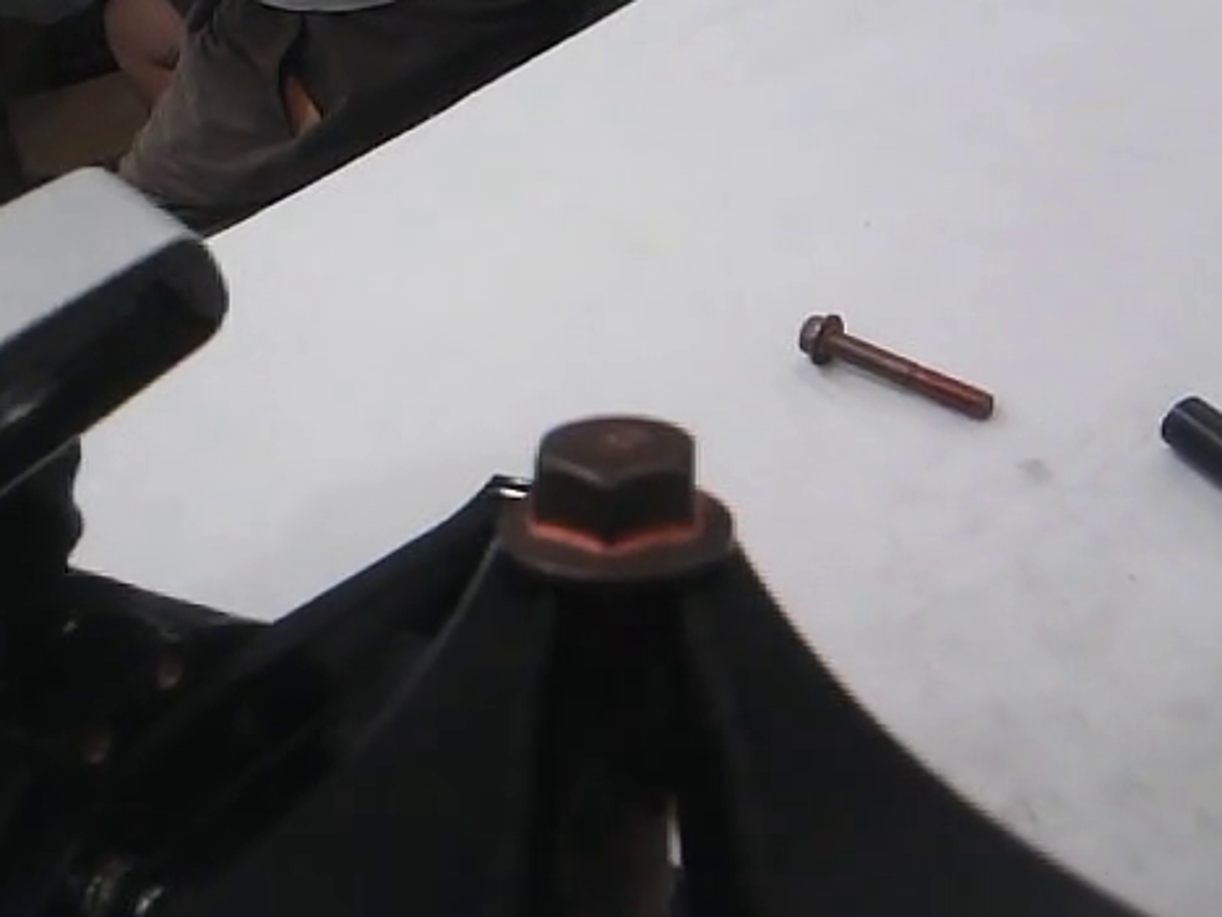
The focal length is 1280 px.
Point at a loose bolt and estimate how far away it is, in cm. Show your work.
Position in the image: (889, 368)
Endpoints: (800, 331), (990, 396)
Apparent size = √((990 − 800)² + (396 − 331)²) = 201 px
True size ≈ 7.2 cm
Depth = focal length × true size ÷ apparent size = 1280 × 7.2 ÷ 201 = 45.9 cm
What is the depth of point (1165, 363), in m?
0.432
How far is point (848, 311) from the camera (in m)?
0.496
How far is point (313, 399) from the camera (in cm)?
55.4
